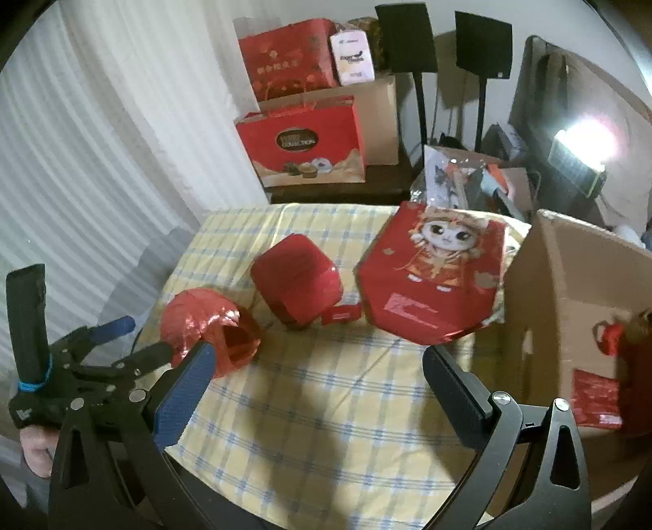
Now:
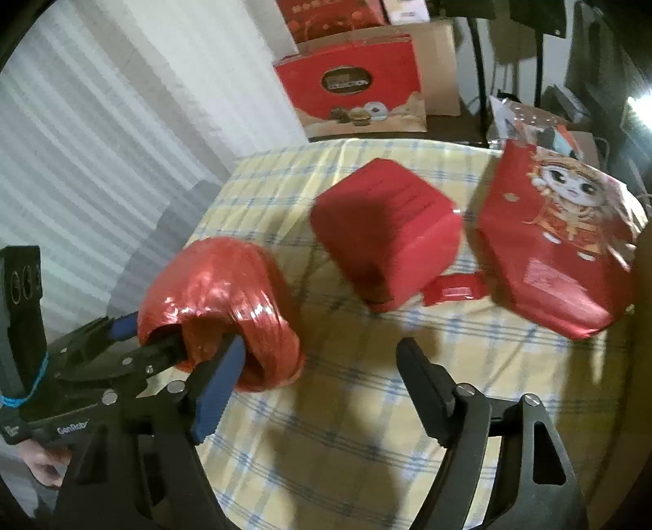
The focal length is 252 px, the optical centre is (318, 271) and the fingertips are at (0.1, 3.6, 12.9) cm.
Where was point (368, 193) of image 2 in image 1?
[281, 259]
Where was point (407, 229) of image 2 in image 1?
[300, 281]
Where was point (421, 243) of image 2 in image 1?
[309, 288]
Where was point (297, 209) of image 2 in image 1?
[247, 261]
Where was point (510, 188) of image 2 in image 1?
[390, 244]
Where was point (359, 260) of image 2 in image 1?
[273, 299]
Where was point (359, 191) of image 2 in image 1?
[276, 256]
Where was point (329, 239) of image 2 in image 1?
[260, 285]
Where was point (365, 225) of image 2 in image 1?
[277, 278]
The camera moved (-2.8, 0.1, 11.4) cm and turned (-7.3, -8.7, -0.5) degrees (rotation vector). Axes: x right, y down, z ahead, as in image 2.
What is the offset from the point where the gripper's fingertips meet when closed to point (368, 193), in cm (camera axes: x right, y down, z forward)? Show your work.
Match in image 1: (281, 259)
Lens distortion: too large to triangulate
Depth by eye: about 14.4 cm
Right of the camera: about 3.0 cm
Down from the camera: about -4.6 cm
Offset = (right, down, depth) - fingertips = (3.0, -4.6, 14.4) - (0.1, 3.6, 12.9) = (2.9, -8.2, 1.5) cm
If I closed now, would that point be between the fingertips? no
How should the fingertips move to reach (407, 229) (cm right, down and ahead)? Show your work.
Match in image 1: (300, 281)
Lens distortion: too large to triangulate
Depth by eye: about 12.4 cm
Right of the camera: about 4.6 cm
Down from the camera: about -2.2 cm
Offset = (right, down, depth) - fingertips = (4.6, -2.2, 12.4) - (0.1, 3.6, 12.9) = (4.5, -5.8, -0.5) cm
If I closed now, would that point be between the fingertips? no
